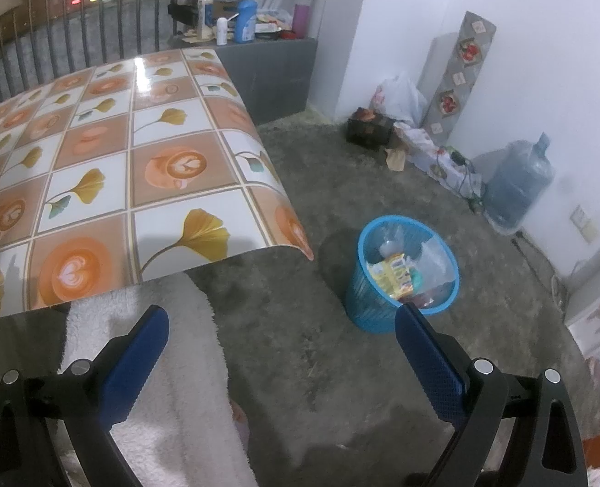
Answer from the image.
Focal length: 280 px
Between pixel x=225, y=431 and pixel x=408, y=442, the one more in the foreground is pixel x=225, y=431.
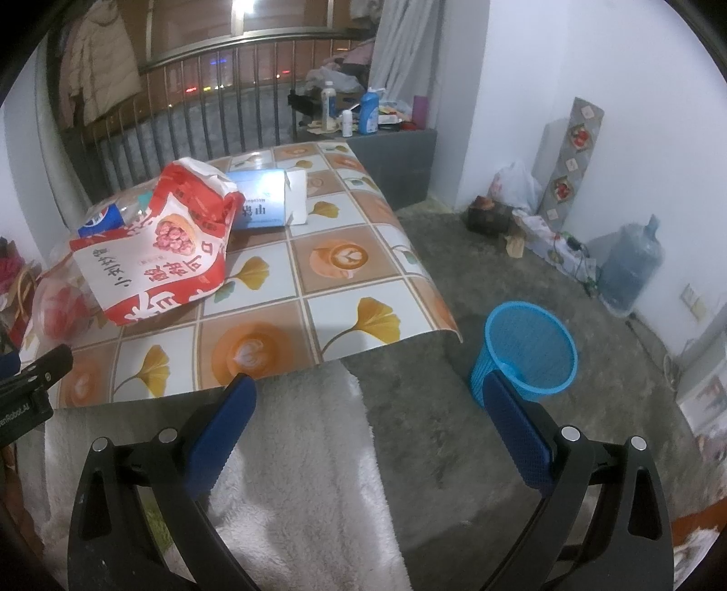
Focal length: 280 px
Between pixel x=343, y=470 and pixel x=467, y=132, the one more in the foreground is pixel x=343, y=470.
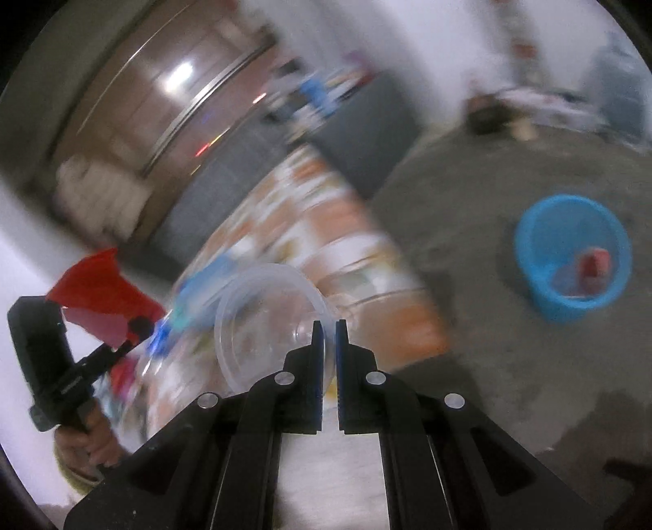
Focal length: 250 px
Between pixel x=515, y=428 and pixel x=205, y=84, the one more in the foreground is pixel x=515, y=428.
